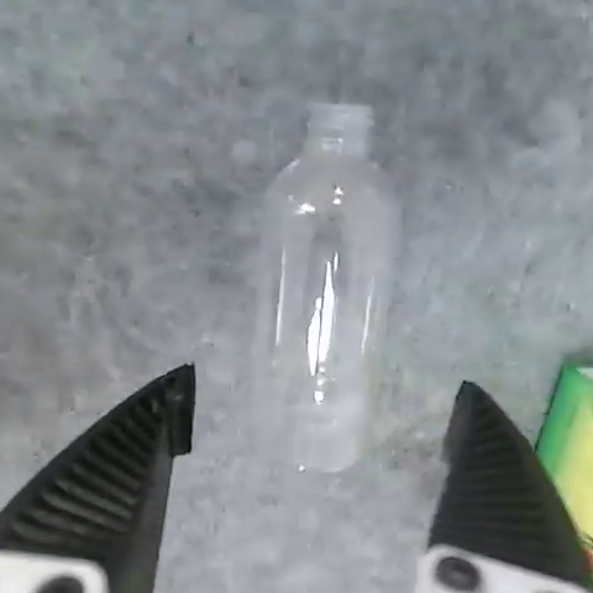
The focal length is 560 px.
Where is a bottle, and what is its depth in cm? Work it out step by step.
Pixel: (332, 221)
Endpoints: (305, 469), (344, 105)
Size in the image = sqrt((344 - 305)**2 + (469 - 105)**2) = 366 px
Physical size ~ 14.0 cm
Distance from the camera = focal length * physical size / size in the image = 560 * 14.0 / 366 = 21.4 cm
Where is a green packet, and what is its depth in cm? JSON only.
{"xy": [589, 437], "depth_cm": 21.5}
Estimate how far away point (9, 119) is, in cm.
16.8
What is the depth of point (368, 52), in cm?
17.9
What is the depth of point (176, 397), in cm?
11.7
